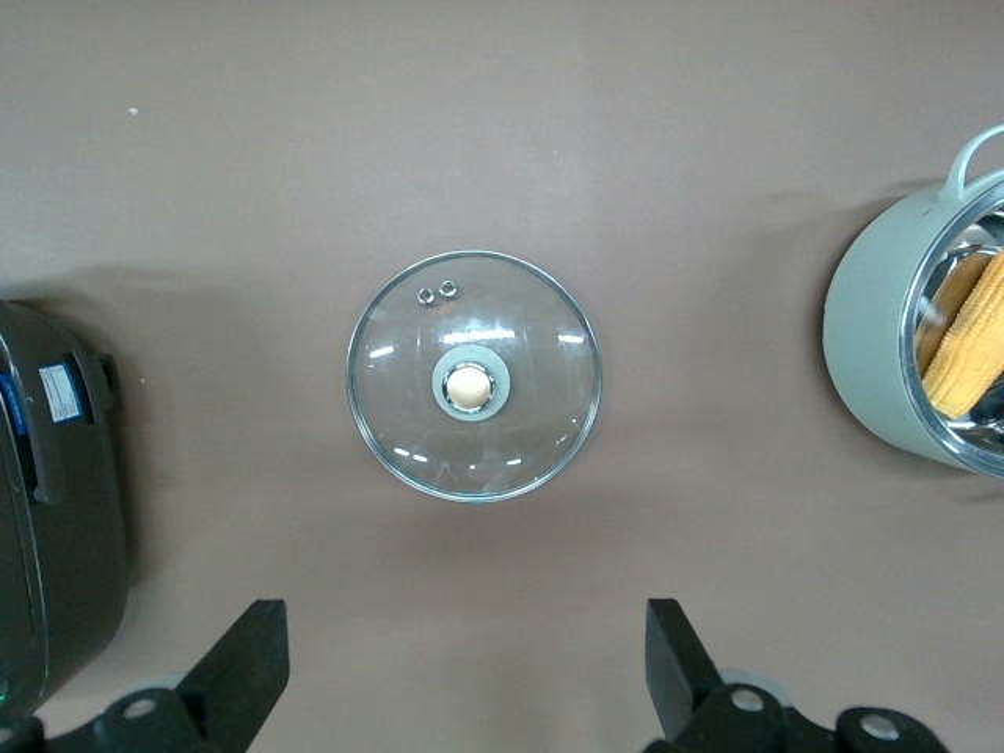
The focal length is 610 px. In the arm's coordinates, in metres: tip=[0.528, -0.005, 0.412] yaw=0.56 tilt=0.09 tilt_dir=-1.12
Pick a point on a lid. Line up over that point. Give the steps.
Lid: at (476, 356)
Going straight down, the gripper lands at: (499, 378)
Offset right in the image ≈ -0.020 m
Offset up in the image ≈ 0.019 m
Image right, in the arm's axes = (cos(yaw), sin(yaw)) = (cos(0.56), sin(0.56)) = (0.847, 0.531)
Image up, in the arm's axes = (-sin(yaw), cos(yaw)) = (-0.531, 0.847)
Move = offset right × image right + offset up × image up = -0.020 × (0.847, 0.531) + 0.019 × (-0.531, 0.847) = (-0.027, 0.005) m
New position = tip + move = (0.528, -0.005) + (-0.027, 0.005) = (0.501, 0.000) m
Distance to move = √((-0.027)² + 0.005²) = 0.027 m
Lined up before the move (within 0.02 m)? 0.027 ≥ 0.02, so no
